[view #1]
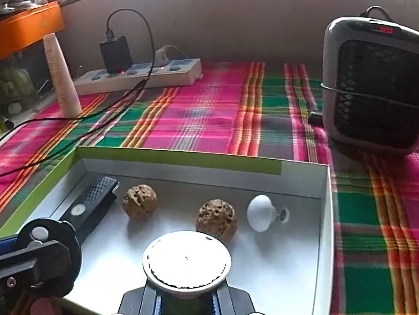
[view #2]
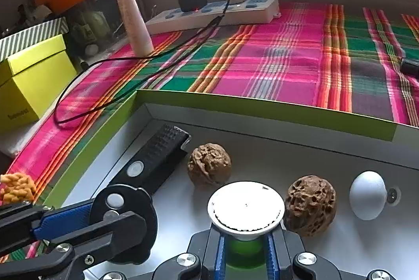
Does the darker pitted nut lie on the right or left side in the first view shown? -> left
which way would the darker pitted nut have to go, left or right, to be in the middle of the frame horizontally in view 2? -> left
